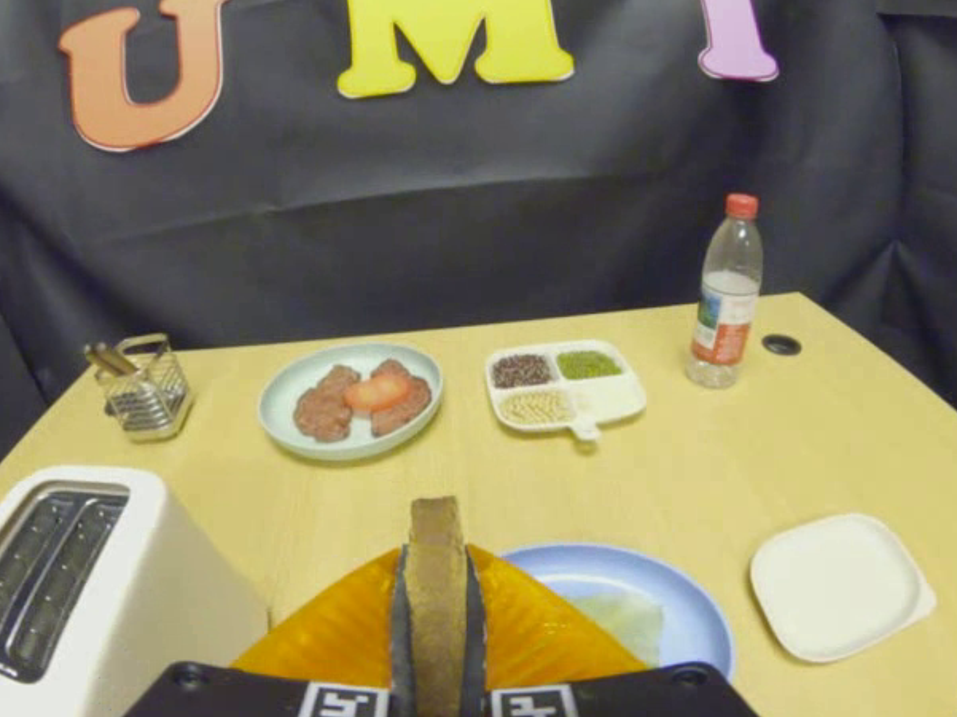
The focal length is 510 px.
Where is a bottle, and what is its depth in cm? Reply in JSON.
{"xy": [730, 281], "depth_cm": 48.1}
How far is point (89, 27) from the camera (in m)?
0.53
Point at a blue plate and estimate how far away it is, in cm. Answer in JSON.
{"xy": [580, 568], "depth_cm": 32.2}
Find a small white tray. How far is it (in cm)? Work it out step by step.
Location: (609, 397)
Opposite edges: (489, 397), (640, 386)
Size in the image = √((640 − 489)² + (397 − 386)²) = 151 px
Physical size ≈ 16.9 cm
Distance from the camera = focal length × physical size ÷ size in the image = 510 × 16.9 ÷ 151 = 57.1 cm
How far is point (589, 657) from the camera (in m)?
0.08
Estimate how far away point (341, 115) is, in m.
0.70
